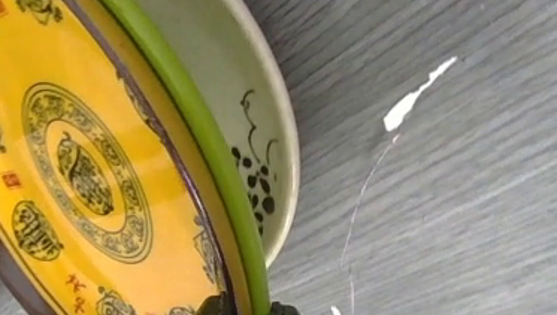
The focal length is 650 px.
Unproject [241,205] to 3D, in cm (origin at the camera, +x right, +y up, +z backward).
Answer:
(-0.7, -0.9, -12.3)

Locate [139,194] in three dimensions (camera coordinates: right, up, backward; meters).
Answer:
(-0.041, -0.011, -0.189)

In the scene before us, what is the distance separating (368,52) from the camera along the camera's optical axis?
0.166 meters

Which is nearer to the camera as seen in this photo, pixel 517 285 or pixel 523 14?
pixel 523 14

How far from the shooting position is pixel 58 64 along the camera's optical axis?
0.588 feet

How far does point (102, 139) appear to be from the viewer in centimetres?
18.7

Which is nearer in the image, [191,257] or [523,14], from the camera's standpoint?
[523,14]

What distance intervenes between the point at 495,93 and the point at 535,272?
5.9cm

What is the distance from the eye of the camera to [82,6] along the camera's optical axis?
0.116 m

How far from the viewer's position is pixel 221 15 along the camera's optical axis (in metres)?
0.153

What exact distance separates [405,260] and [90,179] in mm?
100

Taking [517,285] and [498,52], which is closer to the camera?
[498,52]

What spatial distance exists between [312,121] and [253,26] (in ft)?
0.125

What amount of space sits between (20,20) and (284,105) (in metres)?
0.075

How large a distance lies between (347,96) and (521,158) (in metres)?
0.048

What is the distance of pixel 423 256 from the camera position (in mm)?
196

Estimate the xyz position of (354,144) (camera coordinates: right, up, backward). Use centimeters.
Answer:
(2.1, 0.3, -18.2)

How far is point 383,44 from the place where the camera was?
0.538 feet

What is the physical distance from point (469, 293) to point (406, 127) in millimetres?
61

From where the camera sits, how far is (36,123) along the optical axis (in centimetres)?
19.6

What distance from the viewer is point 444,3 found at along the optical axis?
154 millimetres
